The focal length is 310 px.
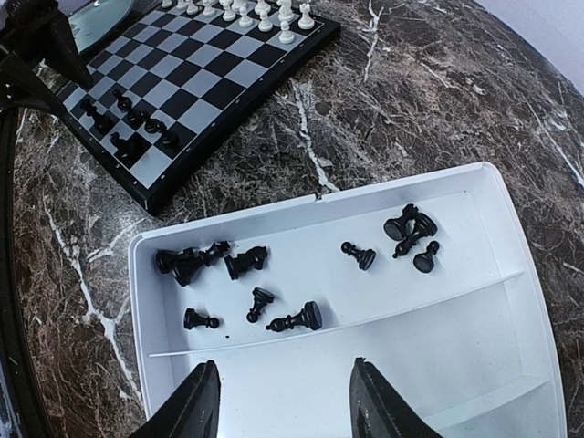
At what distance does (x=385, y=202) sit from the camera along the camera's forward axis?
21.5cm

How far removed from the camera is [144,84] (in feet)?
0.974

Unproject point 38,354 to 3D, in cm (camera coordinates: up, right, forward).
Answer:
(-13.0, -23.6, 21.8)

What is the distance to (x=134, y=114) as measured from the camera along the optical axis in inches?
10.77

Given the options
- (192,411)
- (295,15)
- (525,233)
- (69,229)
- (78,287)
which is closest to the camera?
(192,411)

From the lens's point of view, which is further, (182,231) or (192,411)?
(182,231)

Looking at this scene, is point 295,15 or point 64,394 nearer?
point 64,394

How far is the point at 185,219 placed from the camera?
250 mm

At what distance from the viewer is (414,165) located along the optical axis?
0.799 feet

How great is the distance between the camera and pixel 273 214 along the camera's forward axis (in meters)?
0.204

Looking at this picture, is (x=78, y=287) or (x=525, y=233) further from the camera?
(x=78, y=287)

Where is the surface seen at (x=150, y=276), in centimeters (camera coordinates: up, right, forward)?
(-4.1, -9.7, 21.1)

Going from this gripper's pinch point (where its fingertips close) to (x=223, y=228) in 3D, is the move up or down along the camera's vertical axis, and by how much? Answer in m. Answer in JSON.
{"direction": "up", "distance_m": 0.046}

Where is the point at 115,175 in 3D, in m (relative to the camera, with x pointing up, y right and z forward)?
(0.040, -0.154, 0.257)

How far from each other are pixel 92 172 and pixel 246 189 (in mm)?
174

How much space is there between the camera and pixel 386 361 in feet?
0.620

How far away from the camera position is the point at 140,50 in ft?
1.066

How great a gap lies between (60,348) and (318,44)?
0.393 m

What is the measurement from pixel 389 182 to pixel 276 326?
0.120 meters

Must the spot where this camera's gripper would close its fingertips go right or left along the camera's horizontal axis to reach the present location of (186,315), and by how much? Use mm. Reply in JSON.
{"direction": "left", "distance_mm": 68}

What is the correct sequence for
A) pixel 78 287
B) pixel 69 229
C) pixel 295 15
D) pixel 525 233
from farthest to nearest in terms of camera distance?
pixel 295 15, pixel 69 229, pixel 78 287, pixel 525 233

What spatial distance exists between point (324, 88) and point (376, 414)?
0.915 ft

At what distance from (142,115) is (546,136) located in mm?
403

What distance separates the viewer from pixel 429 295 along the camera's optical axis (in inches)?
7.90

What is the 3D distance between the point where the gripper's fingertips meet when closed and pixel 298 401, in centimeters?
11.7

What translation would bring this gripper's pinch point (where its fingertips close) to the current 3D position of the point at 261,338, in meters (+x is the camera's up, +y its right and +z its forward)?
(-0.029, -0.016, 0.111)

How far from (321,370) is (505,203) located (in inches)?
6.76
